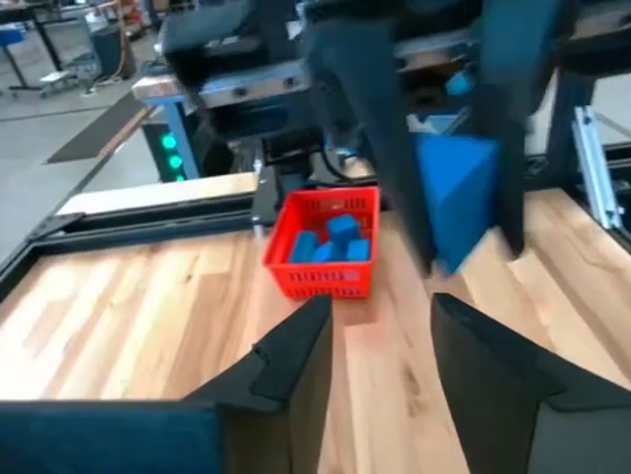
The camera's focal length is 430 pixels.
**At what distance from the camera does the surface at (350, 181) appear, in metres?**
0.598

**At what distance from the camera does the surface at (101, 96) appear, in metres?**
4.970

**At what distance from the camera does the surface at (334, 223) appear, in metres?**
0.517

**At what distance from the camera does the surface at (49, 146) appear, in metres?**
3.824

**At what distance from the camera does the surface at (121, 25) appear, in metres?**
5.226

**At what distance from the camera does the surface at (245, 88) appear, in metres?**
0.163

